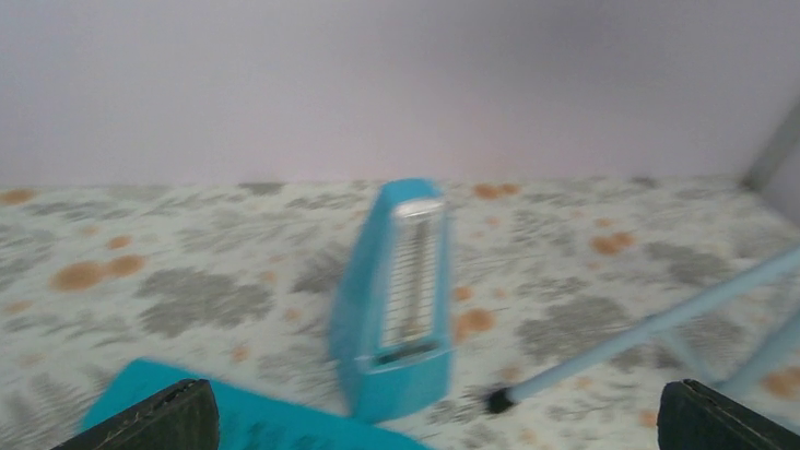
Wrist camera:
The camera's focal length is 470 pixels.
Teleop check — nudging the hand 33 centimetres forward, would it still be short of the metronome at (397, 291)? No.
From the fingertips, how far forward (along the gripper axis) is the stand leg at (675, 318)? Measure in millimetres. 221 millimetres.
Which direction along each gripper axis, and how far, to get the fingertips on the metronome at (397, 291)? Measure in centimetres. Left by 2.9 centimetres, down by 11.0 centimetres, forward by 22.1 centimetres.
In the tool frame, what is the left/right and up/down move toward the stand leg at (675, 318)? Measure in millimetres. Right by 177 millimetres, down by 132 millimetres.
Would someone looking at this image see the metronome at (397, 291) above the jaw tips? Yes.
